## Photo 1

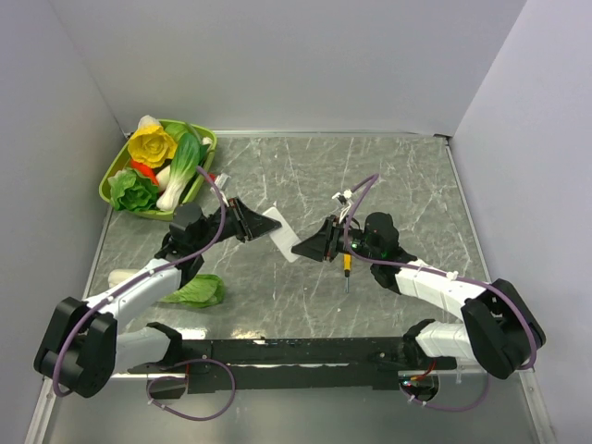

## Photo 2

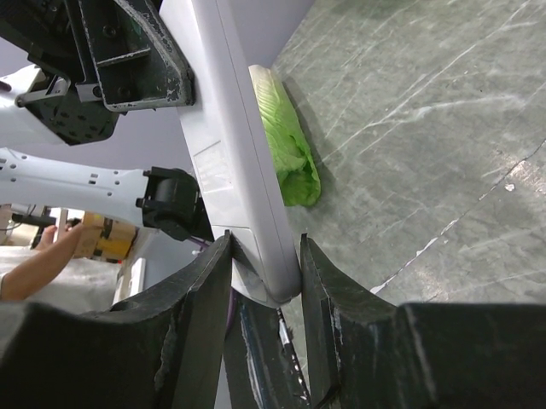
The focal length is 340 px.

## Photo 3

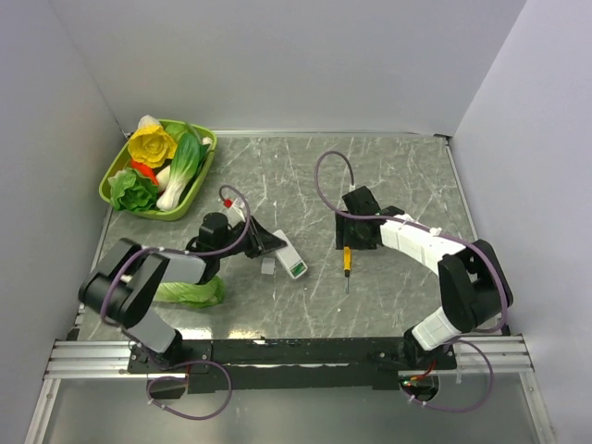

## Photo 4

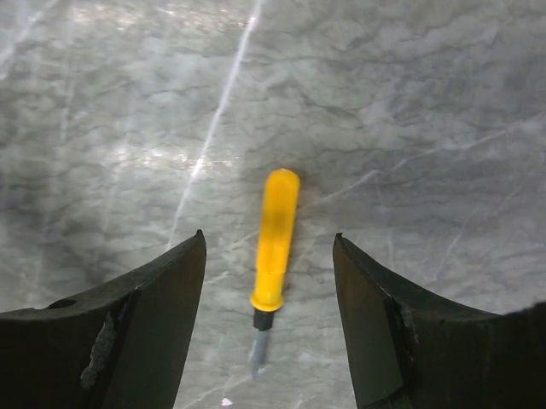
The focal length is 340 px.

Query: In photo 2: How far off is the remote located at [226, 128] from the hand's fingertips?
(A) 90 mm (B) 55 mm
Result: (B) 55 mm
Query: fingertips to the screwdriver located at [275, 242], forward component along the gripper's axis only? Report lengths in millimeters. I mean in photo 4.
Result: 14 mm.
